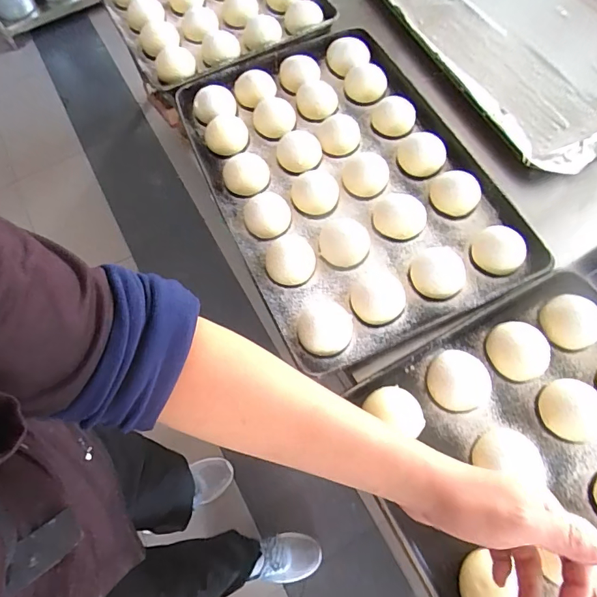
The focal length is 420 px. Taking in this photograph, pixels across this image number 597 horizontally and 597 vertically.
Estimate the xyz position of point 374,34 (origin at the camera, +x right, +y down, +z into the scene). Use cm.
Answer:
(14.6, -50.6, 80.9)

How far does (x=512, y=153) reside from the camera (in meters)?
0.71

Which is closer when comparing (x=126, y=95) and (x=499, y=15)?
(x=499, y=15)

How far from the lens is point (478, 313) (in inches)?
22.65

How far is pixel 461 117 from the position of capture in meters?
0.74

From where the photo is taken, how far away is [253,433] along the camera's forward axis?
0.32m

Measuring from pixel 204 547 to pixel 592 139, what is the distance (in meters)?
1.09

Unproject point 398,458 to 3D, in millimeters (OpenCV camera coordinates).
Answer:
(74, 119, 313)

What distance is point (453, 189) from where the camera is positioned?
65.4cm

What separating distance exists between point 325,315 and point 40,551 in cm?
39.5

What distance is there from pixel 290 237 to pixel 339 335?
0.18m

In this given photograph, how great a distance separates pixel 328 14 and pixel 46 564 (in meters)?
0.97

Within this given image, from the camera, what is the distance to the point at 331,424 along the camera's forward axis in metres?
0.32

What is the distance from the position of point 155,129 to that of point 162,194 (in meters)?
0.26

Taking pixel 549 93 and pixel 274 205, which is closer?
pixel 274 205

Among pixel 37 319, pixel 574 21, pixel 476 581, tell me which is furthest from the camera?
pixel 574 21

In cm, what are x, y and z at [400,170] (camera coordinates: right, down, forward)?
(17.2, -21.6, 70.9)

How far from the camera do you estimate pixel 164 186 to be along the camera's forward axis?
1.78 metres

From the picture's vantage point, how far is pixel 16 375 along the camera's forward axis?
0.24m

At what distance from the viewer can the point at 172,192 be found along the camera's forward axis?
5.813 feet

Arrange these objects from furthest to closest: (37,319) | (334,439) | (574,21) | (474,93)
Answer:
(574,21), (474,93), (334,439), (37,319)

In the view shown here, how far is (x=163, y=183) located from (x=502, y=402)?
1612mm

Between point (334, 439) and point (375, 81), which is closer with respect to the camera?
point (334, 439)
